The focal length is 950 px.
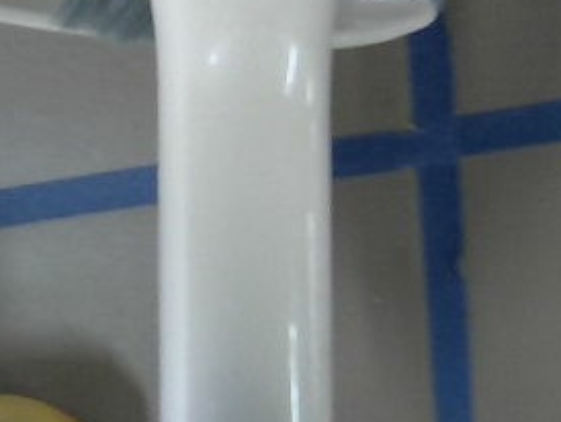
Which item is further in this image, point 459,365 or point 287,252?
point 459,365

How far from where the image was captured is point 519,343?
0.852 ft

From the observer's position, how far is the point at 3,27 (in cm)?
22.7

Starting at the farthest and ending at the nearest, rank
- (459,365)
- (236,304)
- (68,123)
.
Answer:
(459,365) → (68,123) → (236,304)

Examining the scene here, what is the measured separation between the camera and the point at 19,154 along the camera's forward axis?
23.4cm

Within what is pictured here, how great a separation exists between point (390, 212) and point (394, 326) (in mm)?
31

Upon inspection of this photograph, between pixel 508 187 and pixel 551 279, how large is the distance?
2.8cm

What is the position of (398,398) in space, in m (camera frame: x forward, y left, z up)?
(0.260, -0.032, -0.051)

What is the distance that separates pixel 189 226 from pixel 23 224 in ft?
0.404

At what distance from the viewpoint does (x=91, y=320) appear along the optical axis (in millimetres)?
246

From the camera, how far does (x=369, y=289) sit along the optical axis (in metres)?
0.252

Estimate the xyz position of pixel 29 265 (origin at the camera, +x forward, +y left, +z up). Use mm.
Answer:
(241, 65, -14)

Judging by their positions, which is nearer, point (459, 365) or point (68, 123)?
point (68, 123)

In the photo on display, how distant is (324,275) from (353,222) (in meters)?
0.116

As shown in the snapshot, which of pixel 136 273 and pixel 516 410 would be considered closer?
pixel 136 273

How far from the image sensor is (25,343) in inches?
9.66

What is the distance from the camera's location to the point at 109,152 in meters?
0.235

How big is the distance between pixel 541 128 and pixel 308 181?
13.1cm

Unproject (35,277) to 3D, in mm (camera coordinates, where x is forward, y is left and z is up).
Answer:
(242, 64, -17)

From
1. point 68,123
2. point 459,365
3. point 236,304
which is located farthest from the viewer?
point 459,365

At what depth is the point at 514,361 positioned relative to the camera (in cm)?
26.1

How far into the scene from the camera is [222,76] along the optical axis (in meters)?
0.128

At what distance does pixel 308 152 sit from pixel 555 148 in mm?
134
